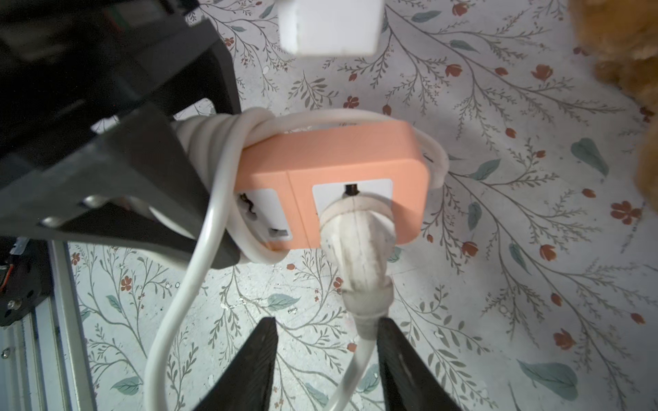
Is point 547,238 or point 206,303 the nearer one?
point 547,238

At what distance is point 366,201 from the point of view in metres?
0.091

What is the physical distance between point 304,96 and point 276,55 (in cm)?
7.9

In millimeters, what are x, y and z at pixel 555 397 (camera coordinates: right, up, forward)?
(155, -124, 155)

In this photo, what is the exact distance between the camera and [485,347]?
17.1 cm

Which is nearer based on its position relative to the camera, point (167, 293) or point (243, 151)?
point (243, 151)

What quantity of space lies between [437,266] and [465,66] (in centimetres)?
18.9

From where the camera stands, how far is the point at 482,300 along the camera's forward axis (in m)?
0.179

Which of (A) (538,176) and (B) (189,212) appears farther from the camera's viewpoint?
(A) (538,176)

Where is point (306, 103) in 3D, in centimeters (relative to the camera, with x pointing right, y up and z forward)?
(-2.3, 10.5, 26.7)

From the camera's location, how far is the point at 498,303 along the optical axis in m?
0.176

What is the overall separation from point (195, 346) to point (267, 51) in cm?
33.0

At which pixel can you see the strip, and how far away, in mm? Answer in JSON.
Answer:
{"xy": [338, 156], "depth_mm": 92}

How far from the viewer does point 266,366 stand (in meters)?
0.084

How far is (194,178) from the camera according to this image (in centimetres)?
8.1

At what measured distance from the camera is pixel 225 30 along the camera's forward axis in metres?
0.335

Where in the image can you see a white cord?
[189, 290]

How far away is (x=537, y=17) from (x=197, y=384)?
0.466m

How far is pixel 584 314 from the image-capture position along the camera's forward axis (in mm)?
163
